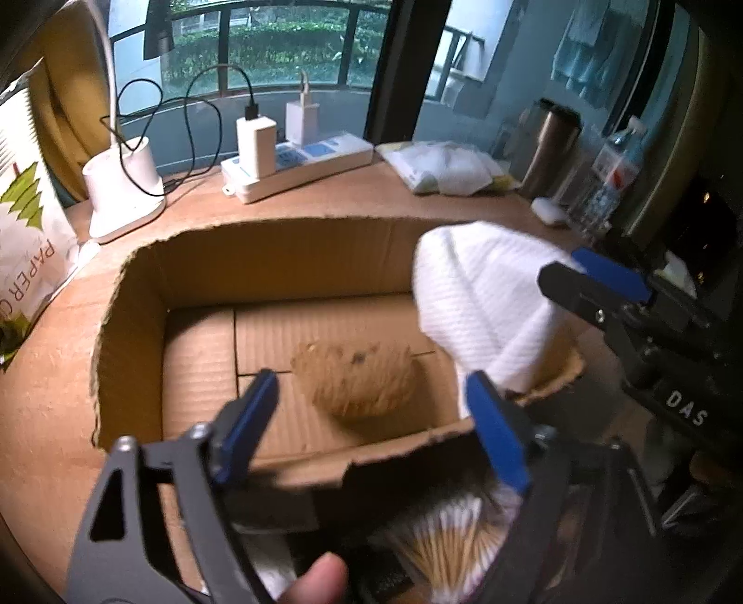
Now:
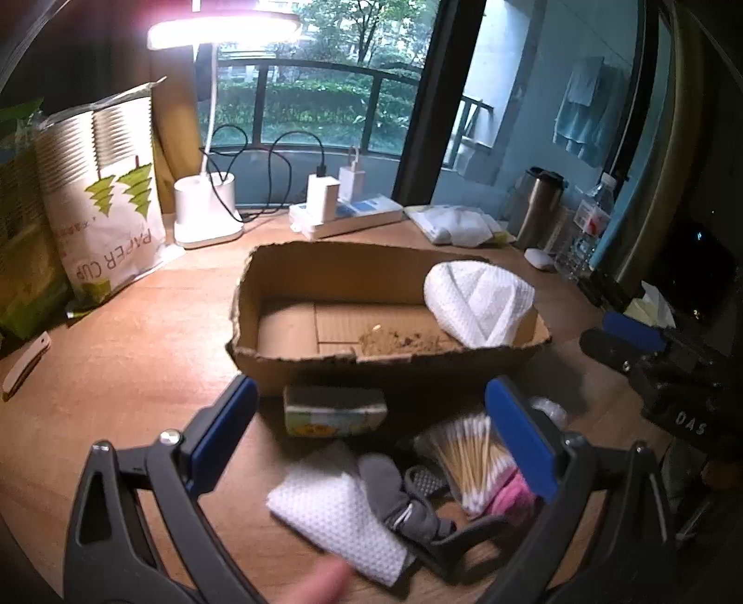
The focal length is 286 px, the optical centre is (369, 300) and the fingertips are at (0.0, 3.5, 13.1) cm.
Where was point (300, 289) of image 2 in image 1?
[216, 292]
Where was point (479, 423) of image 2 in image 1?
[463, 513]
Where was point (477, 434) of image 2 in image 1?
[459, 526]
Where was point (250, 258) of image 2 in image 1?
[123, 273]
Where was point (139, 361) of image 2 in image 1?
[58, 412]
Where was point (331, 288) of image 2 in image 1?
[260, 286]
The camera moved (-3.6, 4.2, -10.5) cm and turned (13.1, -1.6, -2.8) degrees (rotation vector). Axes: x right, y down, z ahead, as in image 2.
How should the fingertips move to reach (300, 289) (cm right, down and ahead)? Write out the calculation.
Same point in image 1: (216, 292)
Lens distortion: too large to triangulate
Depth ≈ 28.4 cm
Right of the camera = (x − centre x) × depth / focal length = (300 − 369) × 28.4 / 286 = -6.9 cm
Down from the camera = (y − centre y) × depth / focal length = (289 − 300) × 28.4 / 286 = -1.1 cm
Offset = (right, down, depth) − fingertips = (-6.9, -1.1, 28.4) − (0.0, 3.5, 13.1) = (-6.9, -4.6, 15.3) cm
Between the fingers? no
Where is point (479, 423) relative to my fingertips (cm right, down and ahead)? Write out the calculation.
Same point in image 1: (463, 513)
Lens distortion: too large to triangulate
Depth ≈ 18.7 cm
Right of the camera ≈ 8.2 cm
Down from the camera ≈ 9.2 cm
Offset = (right, down, depth) − fingertips = (8.2, 9.2, 18.7) − (0.0, 3.5, 13.1) = (8.2, 5.7, 5.6) cm
Between the fingers? no
